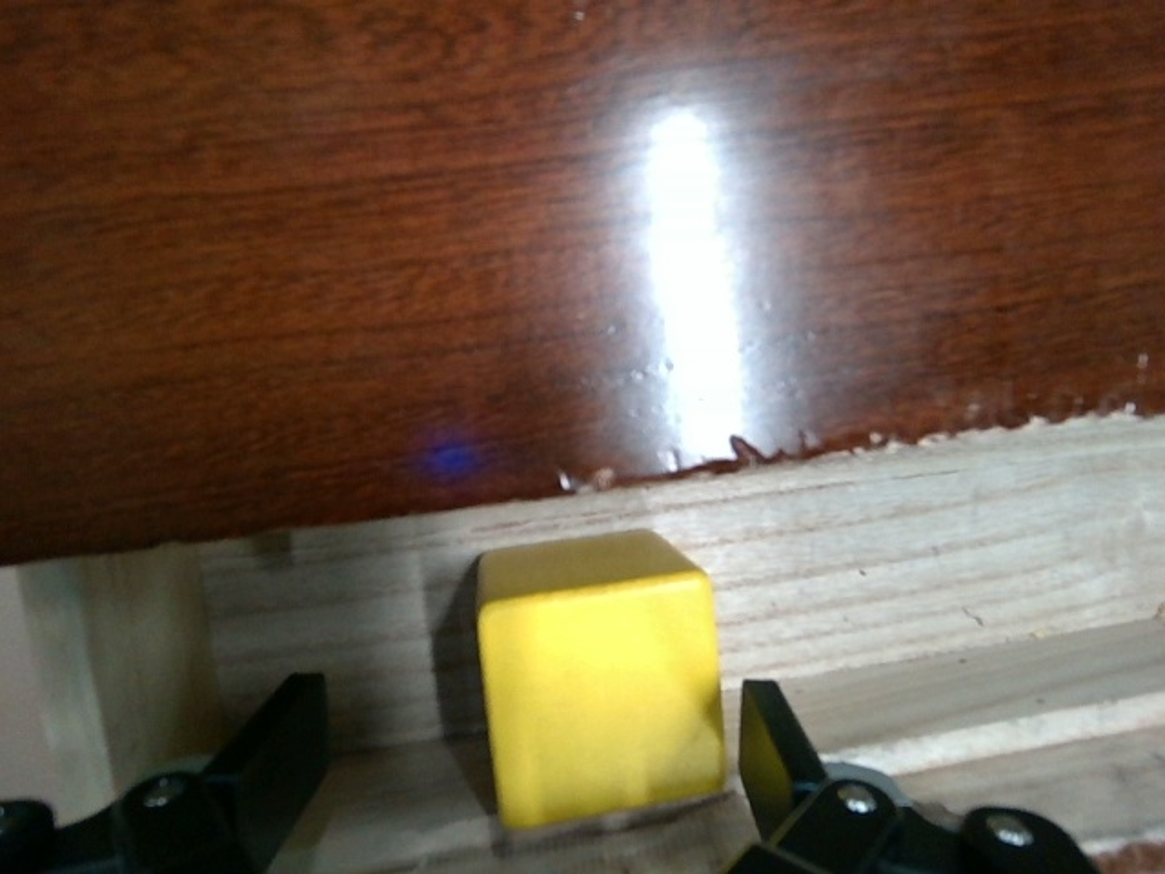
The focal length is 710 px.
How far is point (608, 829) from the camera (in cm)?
15.3
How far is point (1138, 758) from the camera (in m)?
0.167
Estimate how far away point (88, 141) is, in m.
0.091
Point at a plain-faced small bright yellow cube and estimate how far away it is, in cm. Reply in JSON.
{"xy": [596, 627], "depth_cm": 14.6}
